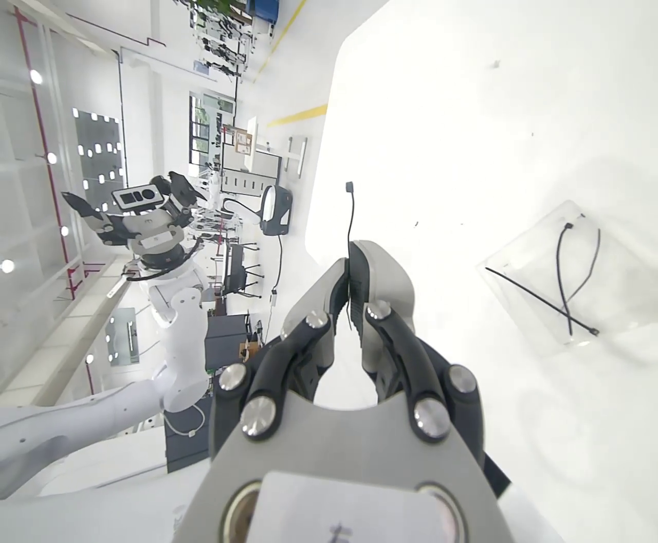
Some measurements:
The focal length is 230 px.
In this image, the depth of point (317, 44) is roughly 252.9 cm.
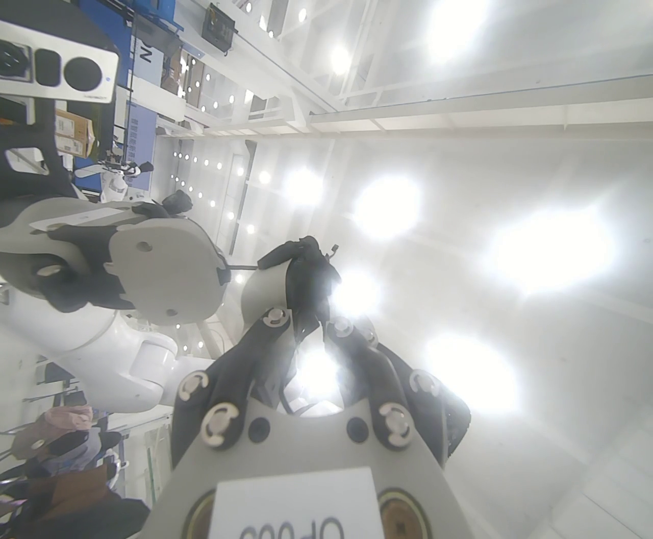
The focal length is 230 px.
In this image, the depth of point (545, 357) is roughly 299.0 cm.
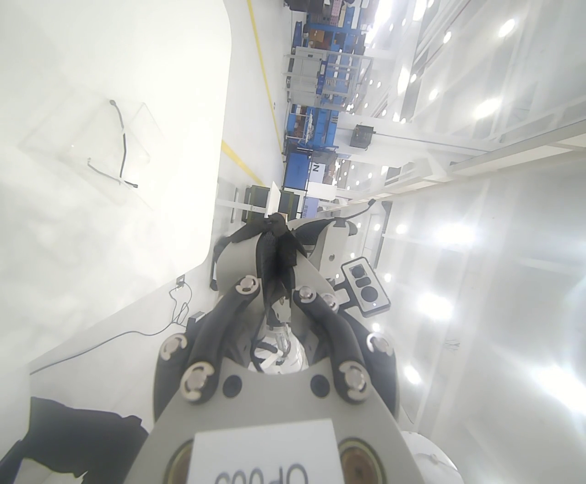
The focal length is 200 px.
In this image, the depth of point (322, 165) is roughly 606.8 cm.
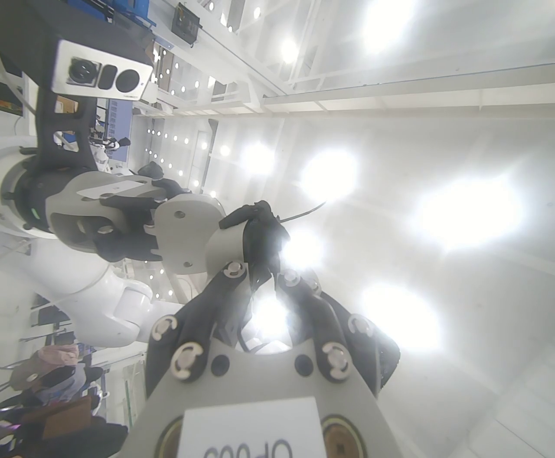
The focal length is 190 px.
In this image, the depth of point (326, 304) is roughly 8.0 cm.
